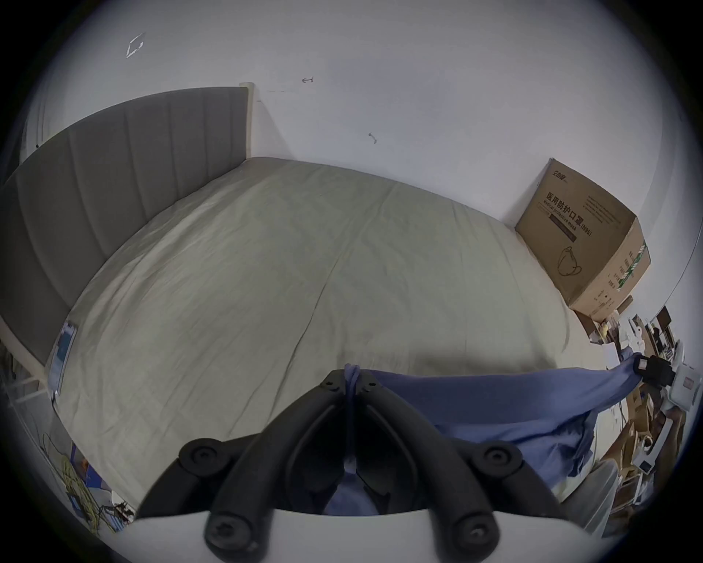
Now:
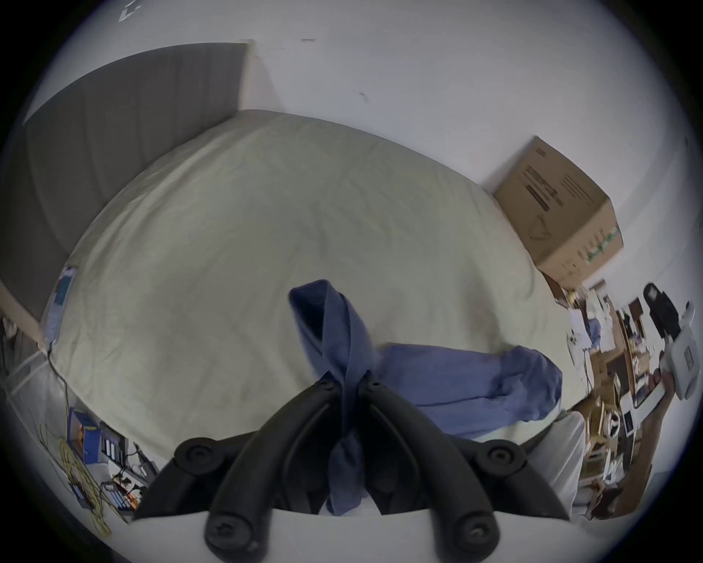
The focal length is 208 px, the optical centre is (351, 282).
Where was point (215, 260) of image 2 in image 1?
[206, 351]
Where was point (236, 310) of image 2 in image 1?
[230, 417]
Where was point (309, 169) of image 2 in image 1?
[317, 227]
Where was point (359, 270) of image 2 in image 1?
[375, 362]
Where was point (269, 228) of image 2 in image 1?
[267, 311]
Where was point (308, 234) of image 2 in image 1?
[314, 318]
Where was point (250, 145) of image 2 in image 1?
[254, 199]
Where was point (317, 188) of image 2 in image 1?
[325, 252]
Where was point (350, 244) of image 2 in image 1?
[365, 327]
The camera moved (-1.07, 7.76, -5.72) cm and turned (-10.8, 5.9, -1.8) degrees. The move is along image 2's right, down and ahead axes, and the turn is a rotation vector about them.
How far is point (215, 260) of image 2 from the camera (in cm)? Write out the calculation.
Same point in image 1: (206, 351)
Lens distortion: too large to triangulate
Estimated depth: about 27.2 cm
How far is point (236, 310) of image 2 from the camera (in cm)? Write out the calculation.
Same point in image 1: (230, 417)
Lens distortion: too large to triangulate
Estimated depth: about 24.6 cm
